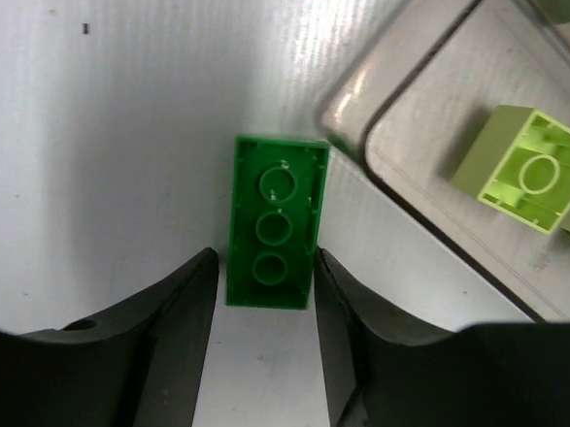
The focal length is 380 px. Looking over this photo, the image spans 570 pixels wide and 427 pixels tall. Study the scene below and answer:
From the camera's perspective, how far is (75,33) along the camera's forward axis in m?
0.121

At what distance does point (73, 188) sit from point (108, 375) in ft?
0.340

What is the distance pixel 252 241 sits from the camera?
0.460 feet

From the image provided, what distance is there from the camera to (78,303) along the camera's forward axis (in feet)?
0.499

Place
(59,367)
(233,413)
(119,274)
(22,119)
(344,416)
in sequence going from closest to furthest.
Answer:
(59,367) < (344,416) < (22,119) < (119,274) < (233,413)

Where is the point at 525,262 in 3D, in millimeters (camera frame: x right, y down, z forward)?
(102, 21, 161)

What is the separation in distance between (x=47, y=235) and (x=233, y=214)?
0.073 metres

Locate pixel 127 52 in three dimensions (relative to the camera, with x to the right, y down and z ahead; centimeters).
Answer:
(-5.2, -5.3, 12.4)

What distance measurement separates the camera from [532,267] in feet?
0.530

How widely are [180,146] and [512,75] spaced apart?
0.120m

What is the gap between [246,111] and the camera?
0.436 ft

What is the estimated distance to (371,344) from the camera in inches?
2.27

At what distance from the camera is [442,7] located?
125 millimetres

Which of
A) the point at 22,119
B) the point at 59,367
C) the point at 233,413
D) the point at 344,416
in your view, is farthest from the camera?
the point at 233,413

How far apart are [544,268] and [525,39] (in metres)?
0.094

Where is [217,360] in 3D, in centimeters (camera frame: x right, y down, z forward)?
(-2.9, 6.5, 16.6)

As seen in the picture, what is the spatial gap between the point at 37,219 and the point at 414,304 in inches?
6.09

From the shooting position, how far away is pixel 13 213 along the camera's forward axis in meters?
0.138

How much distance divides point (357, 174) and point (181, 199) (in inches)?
2.63

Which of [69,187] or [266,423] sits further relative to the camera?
[266,423]

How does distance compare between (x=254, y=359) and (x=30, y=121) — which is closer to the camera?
(x=30, y=121)

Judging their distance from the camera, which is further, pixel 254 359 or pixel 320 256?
pixel 254 359

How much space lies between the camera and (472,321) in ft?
0.556
